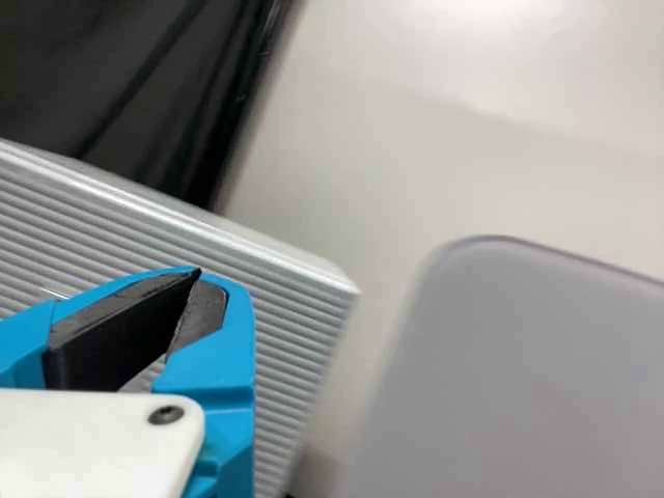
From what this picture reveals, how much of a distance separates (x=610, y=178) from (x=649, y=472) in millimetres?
701

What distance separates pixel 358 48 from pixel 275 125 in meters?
0.244

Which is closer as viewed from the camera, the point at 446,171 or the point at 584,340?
the point at 584,340

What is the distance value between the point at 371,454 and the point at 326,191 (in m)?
0.778

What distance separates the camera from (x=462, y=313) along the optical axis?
258 millimetres

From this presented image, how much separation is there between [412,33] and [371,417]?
0.887m

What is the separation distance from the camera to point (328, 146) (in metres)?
1.014

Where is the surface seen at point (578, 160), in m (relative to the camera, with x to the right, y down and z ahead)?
(0.432, -0.154, 0.824)

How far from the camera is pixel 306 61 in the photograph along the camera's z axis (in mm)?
1051

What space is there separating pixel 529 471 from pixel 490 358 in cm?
5.9

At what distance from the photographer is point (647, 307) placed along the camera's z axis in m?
0.234

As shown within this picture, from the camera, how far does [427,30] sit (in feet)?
3.103

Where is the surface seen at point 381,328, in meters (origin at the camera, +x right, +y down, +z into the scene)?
(0.098, 0.158, 0.919)

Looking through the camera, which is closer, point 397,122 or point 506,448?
point 506,448

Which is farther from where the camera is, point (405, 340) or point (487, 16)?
point (487, 16)

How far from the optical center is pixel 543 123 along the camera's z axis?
2.785ft

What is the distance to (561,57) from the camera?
2.794ft

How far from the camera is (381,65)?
38.75 inches

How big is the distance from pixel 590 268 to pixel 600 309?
2.1 cm

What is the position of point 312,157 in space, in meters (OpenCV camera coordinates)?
(-0.041, -0.200, 1.024)

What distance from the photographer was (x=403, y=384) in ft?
0.864
